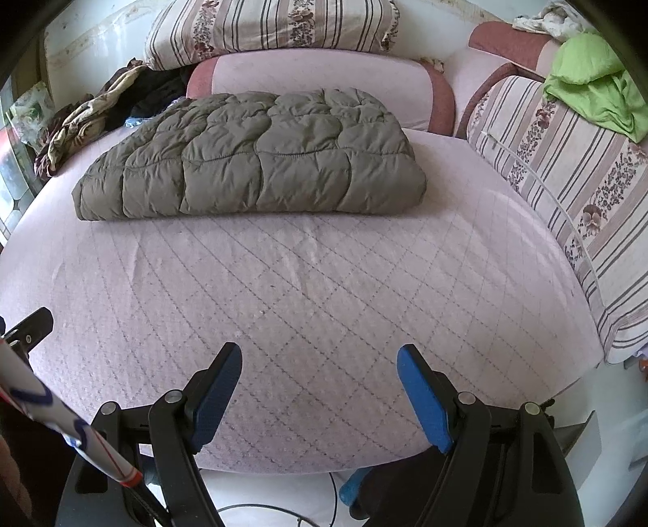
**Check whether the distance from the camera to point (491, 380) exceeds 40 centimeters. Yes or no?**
no

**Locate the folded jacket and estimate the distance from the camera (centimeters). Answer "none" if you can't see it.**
(259, 161), 26 centimeters

